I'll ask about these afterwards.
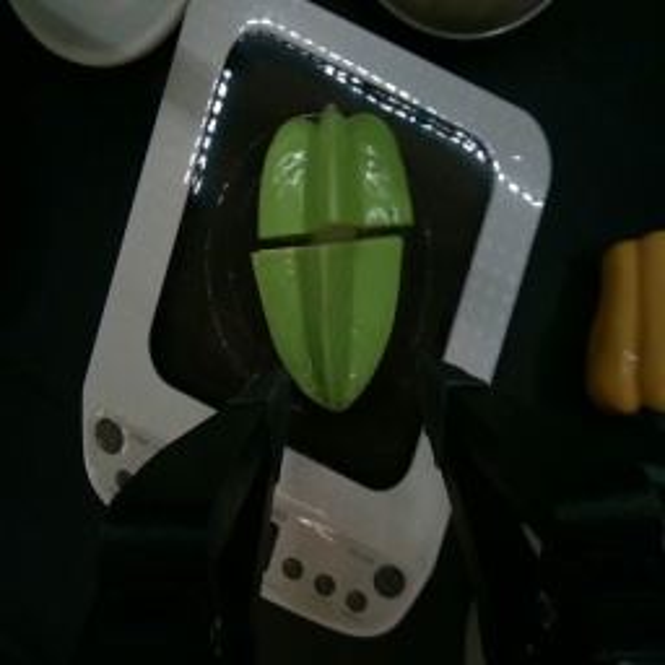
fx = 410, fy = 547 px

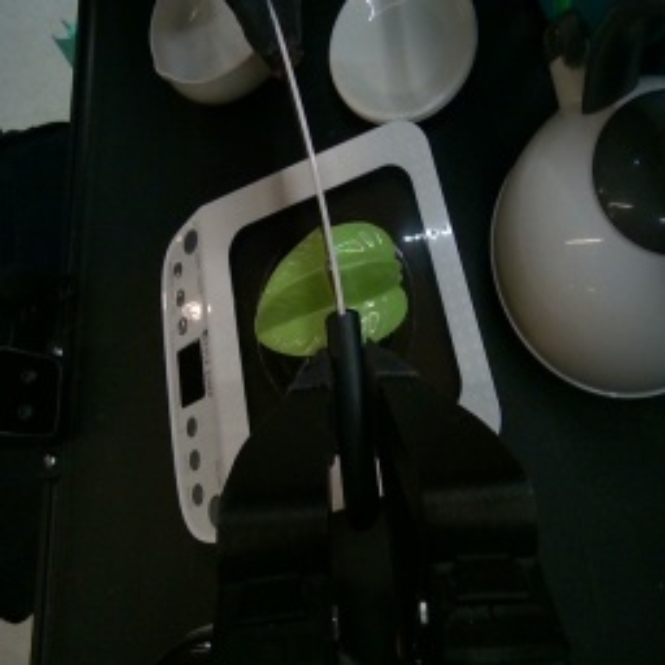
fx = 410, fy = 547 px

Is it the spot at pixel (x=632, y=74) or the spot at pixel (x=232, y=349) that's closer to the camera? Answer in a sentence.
Between the spot at pixel (x=632, y=74) and the spot at pixel (x=232, y=349), the one that comes first in depth is the spot at pixel (x=632, y=74).

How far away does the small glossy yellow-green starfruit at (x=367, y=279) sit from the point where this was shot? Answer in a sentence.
Along the camera's viewing axis, the small glossy yellow-green starfruit at (x=367, y=279) is 0.212 metres out.

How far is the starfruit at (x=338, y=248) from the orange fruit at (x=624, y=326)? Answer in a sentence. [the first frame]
The segment joining the starfruit at (x=338, y=248) and the orange fruit at (x=624, y=326) has a length of 0.127 metres.

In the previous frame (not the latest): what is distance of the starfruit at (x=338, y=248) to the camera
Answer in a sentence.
The z-distance from the camera to the starfruit at (x=338, y=248) is 0.147 metres.

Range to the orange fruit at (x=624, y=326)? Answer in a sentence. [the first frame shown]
The orange fruit at (x=624, y=326) sits 0.173 metres from the camera.

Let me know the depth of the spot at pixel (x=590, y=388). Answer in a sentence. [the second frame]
As far as I can tell, the spot at pixel (x=590, y=388) is 0.210 metres from the camera.

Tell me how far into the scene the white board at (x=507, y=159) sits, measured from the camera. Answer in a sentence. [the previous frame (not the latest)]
The camera's distance to the white board at (x=507, y=159) comes out to 0.177 metres.

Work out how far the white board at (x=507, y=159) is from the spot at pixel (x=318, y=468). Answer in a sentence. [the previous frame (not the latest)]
Going straight from the white board at (x=507, y=159) to the spot at pixel (x=318, y=468) covers 0.131 metres.

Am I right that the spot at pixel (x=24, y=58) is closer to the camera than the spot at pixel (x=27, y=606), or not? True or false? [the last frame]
False.

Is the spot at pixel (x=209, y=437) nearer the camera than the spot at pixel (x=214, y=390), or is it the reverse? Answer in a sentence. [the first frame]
Depth-wise, of the spot at pixel (x=209, y=437) and the spot at pixel (x=214, y=390), the nearer is the spot at pixel (x=209, y=437).

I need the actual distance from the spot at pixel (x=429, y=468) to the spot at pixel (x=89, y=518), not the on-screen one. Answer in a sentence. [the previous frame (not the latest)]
The vector from the spot at pixel (x=429, y=468) to the spot at pixel (x=89, y=518) has a length of 0.178 metres.

